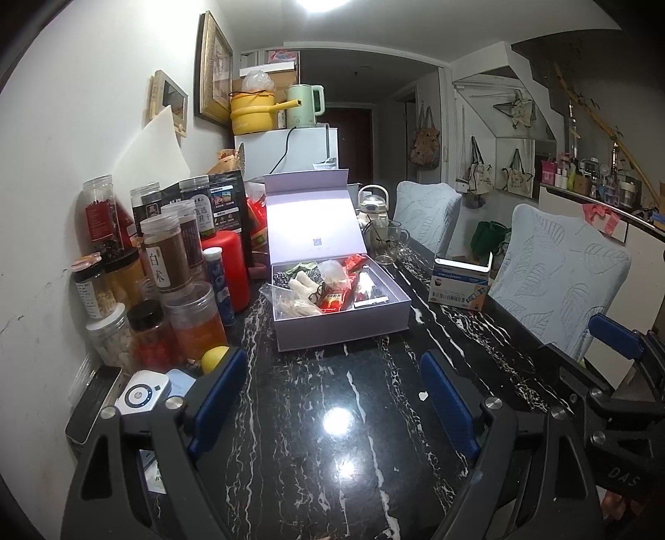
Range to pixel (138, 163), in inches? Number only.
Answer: 15.1
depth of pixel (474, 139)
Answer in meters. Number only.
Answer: 1.794
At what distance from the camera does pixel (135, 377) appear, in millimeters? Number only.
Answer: 247
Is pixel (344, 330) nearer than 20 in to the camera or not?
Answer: yep
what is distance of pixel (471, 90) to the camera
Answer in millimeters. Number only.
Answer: 1575
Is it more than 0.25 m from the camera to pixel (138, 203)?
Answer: yep
